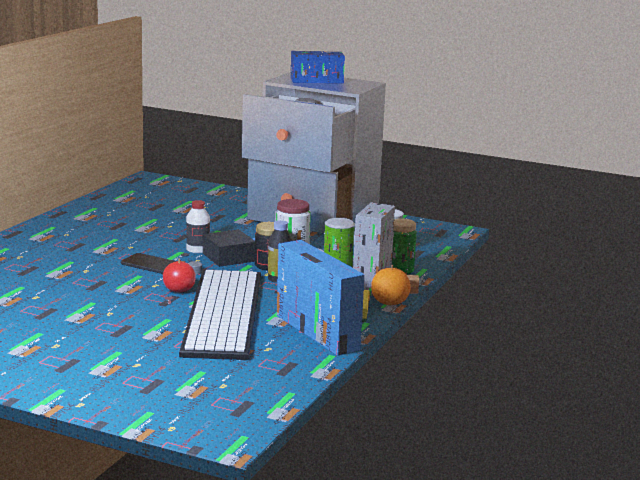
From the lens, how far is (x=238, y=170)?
659.3 cm

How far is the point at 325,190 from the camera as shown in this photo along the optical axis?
2.855m

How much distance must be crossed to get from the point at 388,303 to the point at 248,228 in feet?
1.930

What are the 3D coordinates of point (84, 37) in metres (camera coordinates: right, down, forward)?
(-0.603, -0.519, 3.023)

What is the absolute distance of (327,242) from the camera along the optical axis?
2615mm

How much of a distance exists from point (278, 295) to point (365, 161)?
66.9cm

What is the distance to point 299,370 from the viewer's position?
85.57 inches

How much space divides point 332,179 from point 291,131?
152 mm

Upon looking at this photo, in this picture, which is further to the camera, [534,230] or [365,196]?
[534,230]

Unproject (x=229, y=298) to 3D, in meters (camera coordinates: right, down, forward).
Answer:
(-0.188, 0.121, 2.448)

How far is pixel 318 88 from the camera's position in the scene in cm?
289.4

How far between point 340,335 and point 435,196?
4.098 meters

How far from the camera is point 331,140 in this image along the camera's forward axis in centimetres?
277.1

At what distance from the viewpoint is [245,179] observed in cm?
643.0

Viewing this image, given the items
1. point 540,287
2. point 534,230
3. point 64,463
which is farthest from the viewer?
point 534,230

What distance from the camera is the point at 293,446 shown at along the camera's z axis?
3664 mm

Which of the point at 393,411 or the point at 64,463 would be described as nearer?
the point at 64,463
